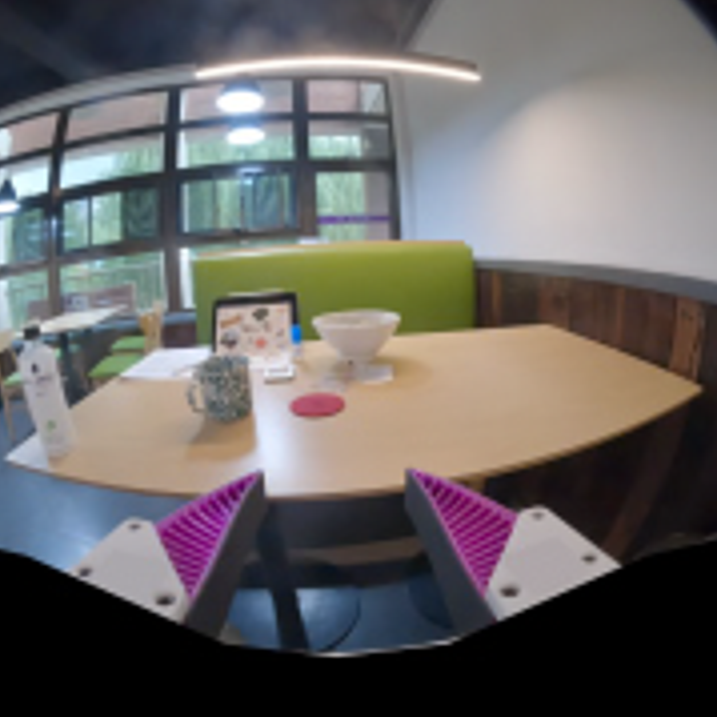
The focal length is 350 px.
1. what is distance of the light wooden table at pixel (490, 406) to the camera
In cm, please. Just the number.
53.3
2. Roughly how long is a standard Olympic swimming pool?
50 metres
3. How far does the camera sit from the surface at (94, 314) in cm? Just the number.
209.7
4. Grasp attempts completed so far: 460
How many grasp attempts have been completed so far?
So far, 460 grasp attempts have been completed.
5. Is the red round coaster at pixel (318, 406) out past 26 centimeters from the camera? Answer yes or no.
yes
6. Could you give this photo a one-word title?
Tabletop
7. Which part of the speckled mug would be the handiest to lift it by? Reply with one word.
Handle
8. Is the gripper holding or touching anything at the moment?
No, nothing
